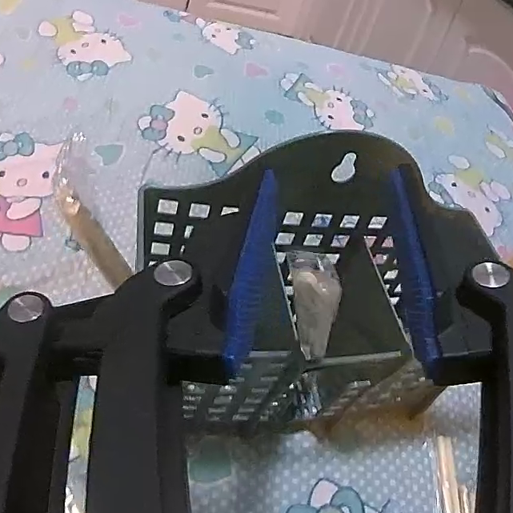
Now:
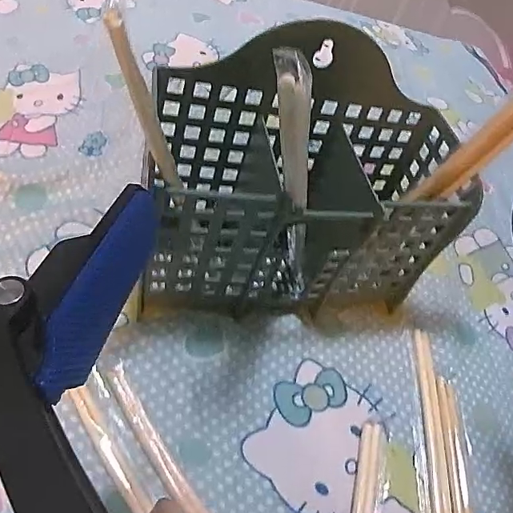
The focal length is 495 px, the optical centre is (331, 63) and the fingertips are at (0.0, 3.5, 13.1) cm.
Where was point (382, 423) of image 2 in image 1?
out of view
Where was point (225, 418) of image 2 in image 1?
out of view
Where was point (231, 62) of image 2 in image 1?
[233, 182]
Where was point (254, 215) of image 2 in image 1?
[264, 366]
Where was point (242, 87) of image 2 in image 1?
[246, 206]
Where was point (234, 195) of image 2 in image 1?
[243, 354]
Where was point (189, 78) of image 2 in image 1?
[183, 199]
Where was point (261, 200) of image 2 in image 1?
[272, 356]
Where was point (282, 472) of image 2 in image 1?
out of view
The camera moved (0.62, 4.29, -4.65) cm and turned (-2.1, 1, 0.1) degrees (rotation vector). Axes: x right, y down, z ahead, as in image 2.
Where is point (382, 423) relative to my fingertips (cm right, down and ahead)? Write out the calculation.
In image 1: out of view, so can't triangulate
Depth ≈ 22.1 cm
Right of the camera ≈ 2.9 cm
Down from the camera ≈ 20.1 cm
From the fingertips = (right, down, depth) − fingertips = (2.9, 20.1, 22.1) − (0.0, 3.5, 13.1) = (2.9, 16.6, 9.0) cm
Is that point where the fingertips would close? no
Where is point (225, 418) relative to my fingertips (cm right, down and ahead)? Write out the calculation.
In image 1: out of view, so can't triangulate
Depth ≈ 19.8 cm
Right of the camera ≈ -5.4 cm
Down from the camera ≈ 17.9 cm
From the fingertips = (right, down, depth) − fingertips = (-5.4, 17.9, 19.8) − (0.0, 3.5, 13.1) = (-5.4, 14.4, 6.7) cm
Is that point where the fingertips would close? no
